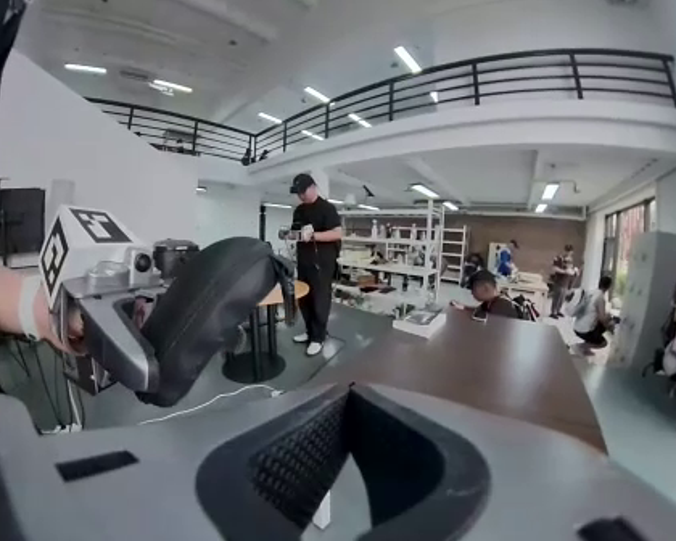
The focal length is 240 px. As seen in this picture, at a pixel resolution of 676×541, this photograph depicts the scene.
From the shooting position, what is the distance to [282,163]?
15.396 ft

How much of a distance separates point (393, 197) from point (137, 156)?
586.6 cm

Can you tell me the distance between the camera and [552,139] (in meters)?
1.88

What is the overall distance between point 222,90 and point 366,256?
669.2 centimetres

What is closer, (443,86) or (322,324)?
(322,324)

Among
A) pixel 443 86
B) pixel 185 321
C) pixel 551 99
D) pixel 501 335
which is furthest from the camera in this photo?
pixel 443 86

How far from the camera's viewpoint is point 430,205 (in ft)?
10.24

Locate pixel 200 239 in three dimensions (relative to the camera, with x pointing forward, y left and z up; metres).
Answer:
(6.106, 3.749, 0.845)

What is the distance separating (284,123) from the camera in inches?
193.01

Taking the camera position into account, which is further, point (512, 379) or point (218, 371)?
point (218, 371)

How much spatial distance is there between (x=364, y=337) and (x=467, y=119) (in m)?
2.97

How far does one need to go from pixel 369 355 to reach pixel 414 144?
3.04m

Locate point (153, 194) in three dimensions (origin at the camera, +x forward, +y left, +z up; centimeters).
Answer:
(286.8, 258.9, 105.9)

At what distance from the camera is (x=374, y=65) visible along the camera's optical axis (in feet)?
15.50

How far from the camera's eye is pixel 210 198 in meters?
6.08

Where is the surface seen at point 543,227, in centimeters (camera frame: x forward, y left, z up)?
(515.6, -542.8, 113.0)

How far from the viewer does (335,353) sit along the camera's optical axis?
2.50 metres

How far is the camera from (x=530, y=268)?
5482 mm

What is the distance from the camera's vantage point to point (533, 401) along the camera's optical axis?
1.792ft

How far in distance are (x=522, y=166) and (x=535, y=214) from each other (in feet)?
8.86

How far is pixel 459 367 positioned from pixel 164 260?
10.471 ft

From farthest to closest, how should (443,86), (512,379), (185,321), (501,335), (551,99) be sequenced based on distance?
(443,86) > (551,99) > (501,335) > (512,379) > (185,321)

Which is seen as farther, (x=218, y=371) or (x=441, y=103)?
(x=441, y=103)
